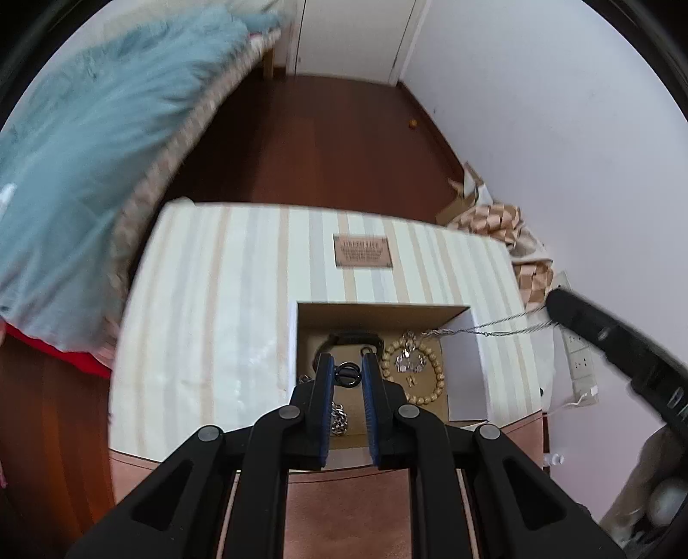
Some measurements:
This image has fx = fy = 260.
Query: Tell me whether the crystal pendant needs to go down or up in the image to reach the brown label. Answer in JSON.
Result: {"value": "up"}
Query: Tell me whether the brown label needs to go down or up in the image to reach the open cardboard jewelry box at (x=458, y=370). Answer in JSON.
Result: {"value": "down"}
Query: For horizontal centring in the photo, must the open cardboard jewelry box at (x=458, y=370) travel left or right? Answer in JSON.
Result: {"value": "left"}
